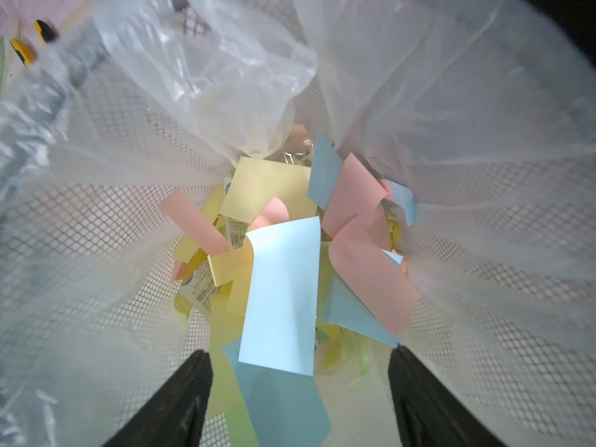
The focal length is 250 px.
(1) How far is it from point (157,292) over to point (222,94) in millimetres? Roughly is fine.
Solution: 131 mm
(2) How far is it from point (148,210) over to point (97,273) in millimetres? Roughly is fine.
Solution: 41 mm
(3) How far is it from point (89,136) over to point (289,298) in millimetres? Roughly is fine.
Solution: 111 mm
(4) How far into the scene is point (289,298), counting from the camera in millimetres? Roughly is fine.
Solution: 141 mm
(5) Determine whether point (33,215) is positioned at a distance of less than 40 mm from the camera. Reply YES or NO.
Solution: NO
